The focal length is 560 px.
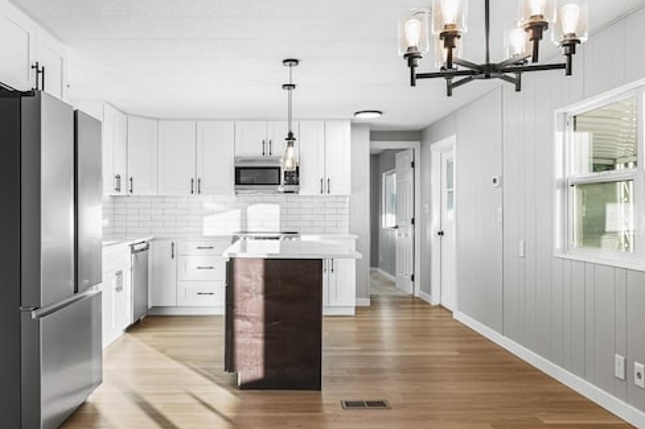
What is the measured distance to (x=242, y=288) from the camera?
3.80 m

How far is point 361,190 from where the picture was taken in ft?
23.4

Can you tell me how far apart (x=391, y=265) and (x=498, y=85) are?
17.3 ft

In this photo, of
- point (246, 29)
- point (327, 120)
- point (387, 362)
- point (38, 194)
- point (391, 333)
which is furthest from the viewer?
point (327, 120)

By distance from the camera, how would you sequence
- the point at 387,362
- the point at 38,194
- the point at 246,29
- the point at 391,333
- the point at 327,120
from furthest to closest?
the point at 327,120
the point at 391,333
the point at 387,362
the point at 246,29
the point at 38,194

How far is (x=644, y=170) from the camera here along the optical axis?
3.30 metres

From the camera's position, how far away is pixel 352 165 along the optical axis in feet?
23.4

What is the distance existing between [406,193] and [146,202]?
366 cm

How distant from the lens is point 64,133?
2970 mm

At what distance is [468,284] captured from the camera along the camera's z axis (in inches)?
235

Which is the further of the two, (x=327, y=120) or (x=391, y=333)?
(x=327, y=120)

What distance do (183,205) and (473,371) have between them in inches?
155

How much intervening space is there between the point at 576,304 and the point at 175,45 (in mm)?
3181

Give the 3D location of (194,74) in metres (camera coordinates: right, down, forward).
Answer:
(-1.02, -1.12, 4.43)

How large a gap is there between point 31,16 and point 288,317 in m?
2.43

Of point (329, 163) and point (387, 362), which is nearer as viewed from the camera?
point (387, 362)

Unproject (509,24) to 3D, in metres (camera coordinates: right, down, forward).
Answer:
(0.75, -0.77, 2.30)

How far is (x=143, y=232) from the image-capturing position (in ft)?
21.8

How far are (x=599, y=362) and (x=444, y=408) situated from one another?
3.31ft

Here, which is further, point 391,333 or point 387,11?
point 391,333

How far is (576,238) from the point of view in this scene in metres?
4.08

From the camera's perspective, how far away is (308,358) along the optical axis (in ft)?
12.5

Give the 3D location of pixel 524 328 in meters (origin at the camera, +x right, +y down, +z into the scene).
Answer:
(1.62, 0.91, 4.65)
